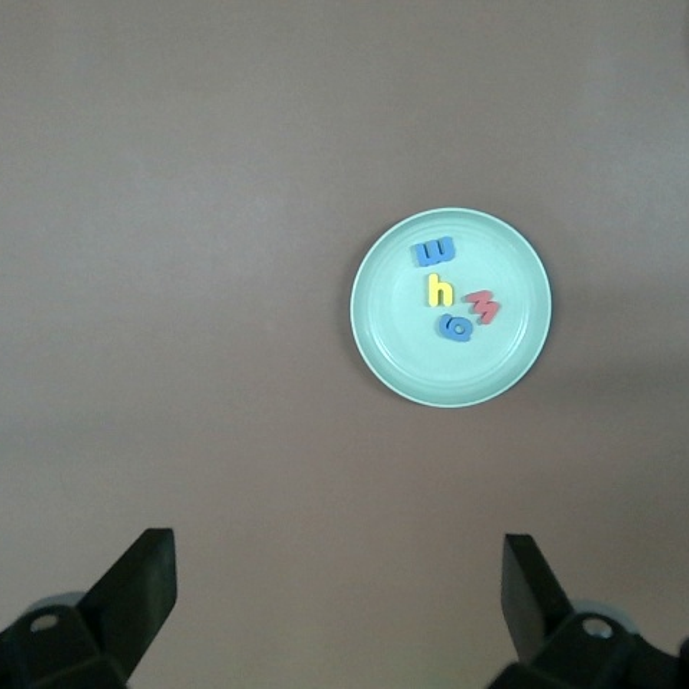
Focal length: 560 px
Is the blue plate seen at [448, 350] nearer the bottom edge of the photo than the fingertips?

No.

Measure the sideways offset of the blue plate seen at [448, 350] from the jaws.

Roughly 3.4 inches to the right for the blue plate seen at [448, 350].

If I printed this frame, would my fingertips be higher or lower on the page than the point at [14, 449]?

The fingertips are lower in the frame.

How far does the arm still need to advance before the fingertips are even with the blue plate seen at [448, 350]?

I'd say 16.7 inches.

